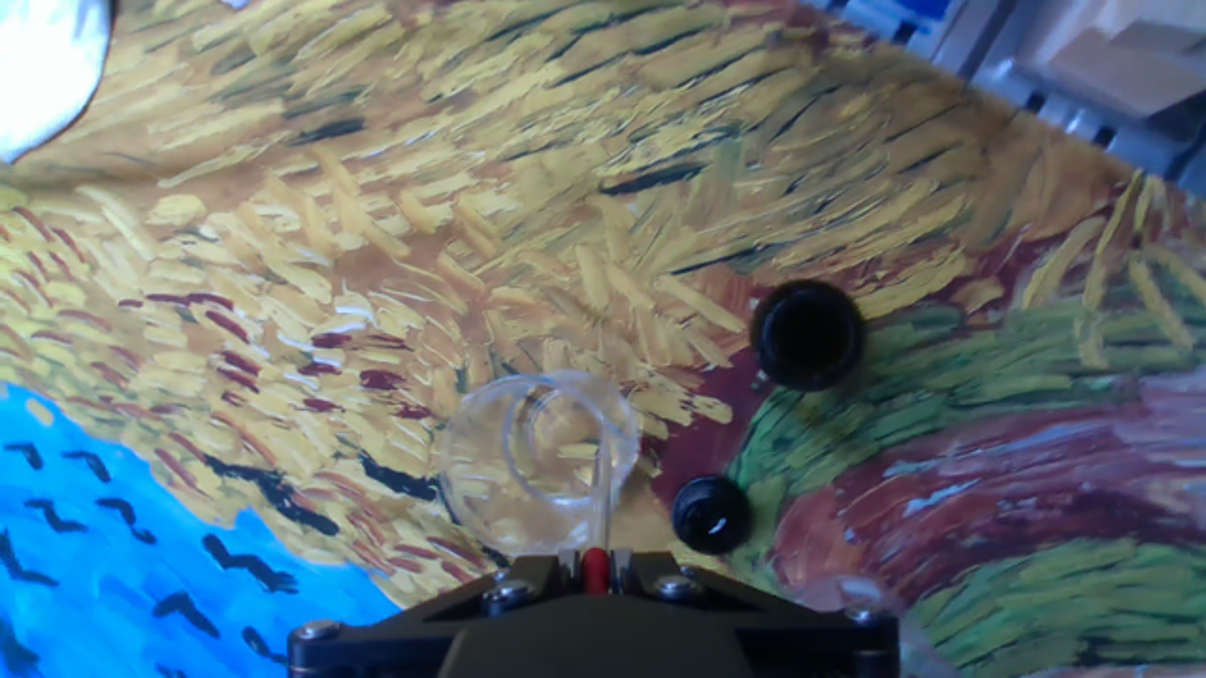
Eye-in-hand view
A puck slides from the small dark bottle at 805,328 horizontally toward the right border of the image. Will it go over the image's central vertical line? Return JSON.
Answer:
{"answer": "no"}
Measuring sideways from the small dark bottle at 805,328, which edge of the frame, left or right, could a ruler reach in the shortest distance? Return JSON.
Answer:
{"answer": "right"}
